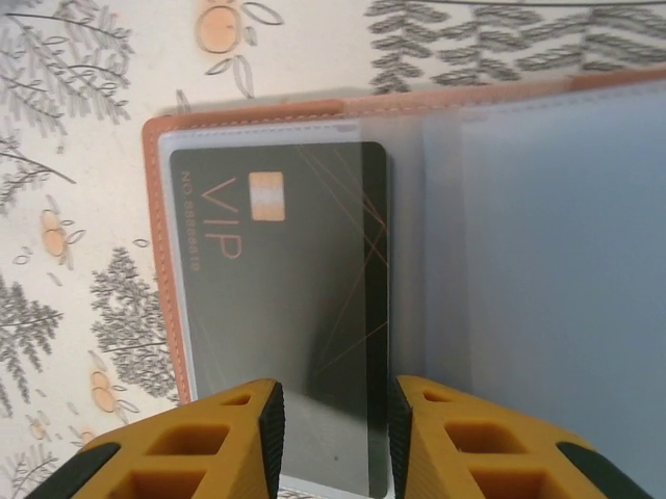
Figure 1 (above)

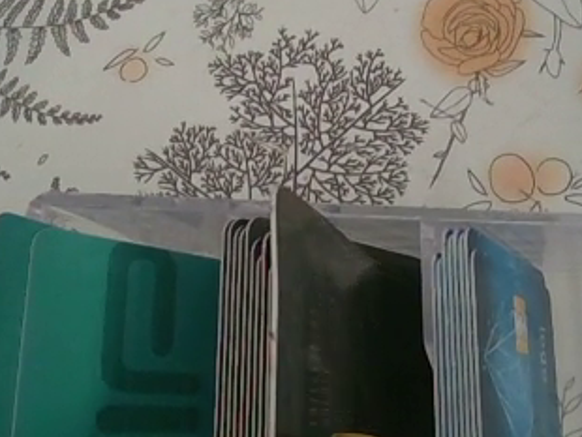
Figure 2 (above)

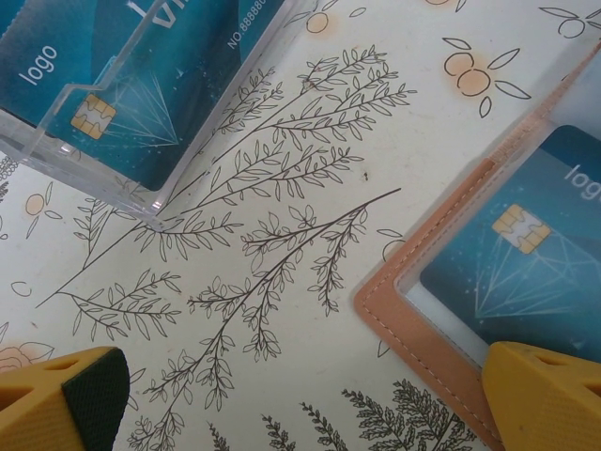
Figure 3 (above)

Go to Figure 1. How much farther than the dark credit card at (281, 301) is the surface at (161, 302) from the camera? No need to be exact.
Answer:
approximately 3 cm
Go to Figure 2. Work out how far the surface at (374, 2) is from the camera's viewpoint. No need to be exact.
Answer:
approximately 20 cm
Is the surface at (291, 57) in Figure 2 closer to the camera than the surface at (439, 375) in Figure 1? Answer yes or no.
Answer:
no
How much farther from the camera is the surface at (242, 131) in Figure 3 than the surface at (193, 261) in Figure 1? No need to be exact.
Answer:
2 cm
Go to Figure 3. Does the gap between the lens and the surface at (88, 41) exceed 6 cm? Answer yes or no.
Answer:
yes
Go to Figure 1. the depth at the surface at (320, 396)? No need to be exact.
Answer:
approximately 10 cm
